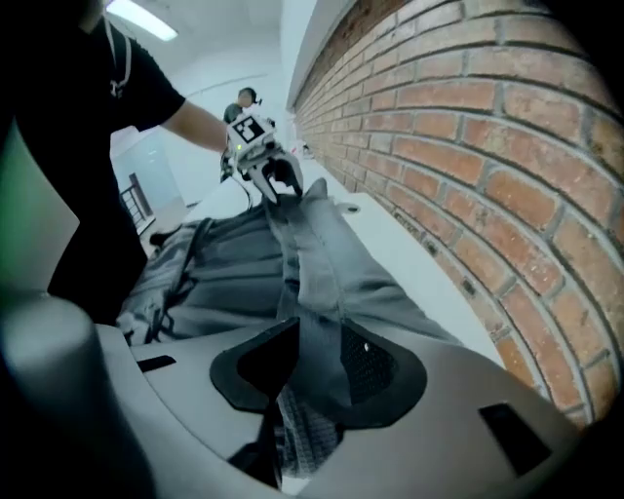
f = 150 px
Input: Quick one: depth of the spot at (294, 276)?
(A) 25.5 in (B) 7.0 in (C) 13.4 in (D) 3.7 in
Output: (B)
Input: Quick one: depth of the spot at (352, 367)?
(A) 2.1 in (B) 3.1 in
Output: (B)
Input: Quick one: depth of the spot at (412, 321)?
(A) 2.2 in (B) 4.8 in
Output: (B)
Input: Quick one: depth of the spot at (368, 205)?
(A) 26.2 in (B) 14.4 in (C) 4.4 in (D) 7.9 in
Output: (B)
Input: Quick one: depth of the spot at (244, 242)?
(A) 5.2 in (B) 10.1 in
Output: (B)
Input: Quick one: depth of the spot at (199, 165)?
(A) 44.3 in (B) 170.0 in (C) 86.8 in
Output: (C)
